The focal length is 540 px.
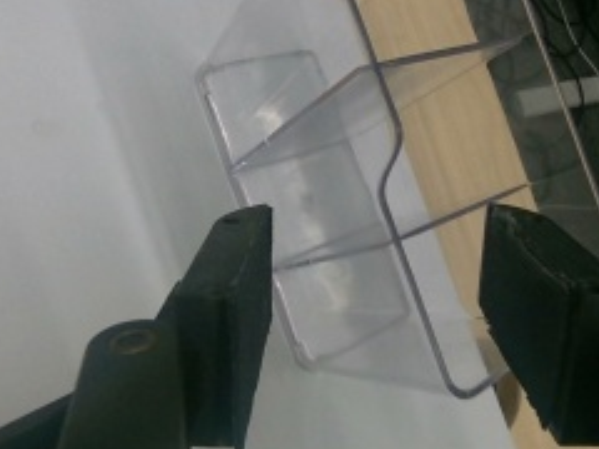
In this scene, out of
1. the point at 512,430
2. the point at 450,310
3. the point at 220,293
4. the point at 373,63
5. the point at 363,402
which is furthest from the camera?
the point at 512,430

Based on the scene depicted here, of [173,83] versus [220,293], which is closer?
[220,293]

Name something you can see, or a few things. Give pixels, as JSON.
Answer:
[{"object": "clear box", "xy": [325, 168]}]

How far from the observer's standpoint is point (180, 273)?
0.20m

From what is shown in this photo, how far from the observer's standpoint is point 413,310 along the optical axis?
13.8 cm

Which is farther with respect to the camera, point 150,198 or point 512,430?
point 512,430

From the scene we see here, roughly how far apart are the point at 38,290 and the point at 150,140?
0.209 feet

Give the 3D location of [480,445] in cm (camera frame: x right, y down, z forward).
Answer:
(8.2, 10.0, 24.3)

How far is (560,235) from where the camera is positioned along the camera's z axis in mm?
87

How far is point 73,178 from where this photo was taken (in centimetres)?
18.8

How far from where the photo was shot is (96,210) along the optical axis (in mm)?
190

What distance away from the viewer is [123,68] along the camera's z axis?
20.1 centimetres

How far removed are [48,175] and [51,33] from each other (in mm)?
51

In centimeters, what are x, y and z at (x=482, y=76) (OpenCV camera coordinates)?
(5.9, -4.8, 17.0)

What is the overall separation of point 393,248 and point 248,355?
64 mm

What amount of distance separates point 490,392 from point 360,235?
0.476 feet

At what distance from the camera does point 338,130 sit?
14.3cm

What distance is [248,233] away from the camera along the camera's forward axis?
0.302ft
